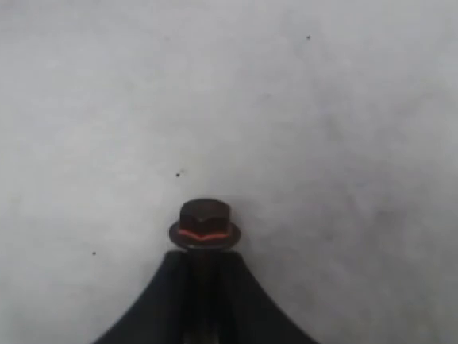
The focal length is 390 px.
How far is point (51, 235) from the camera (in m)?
0.12
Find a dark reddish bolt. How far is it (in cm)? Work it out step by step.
Pixel: (204, 223)
Edge pixels: (172, 224), (235, 224)
Apparent size = 235 - 172 = 63 px
True size ≈ 1.8 cm
Distance = focal length × true size / apparent size = 390 × 1.8 / 63 = 11.1 cm
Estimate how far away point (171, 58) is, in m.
0.11
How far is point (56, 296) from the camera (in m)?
0.13
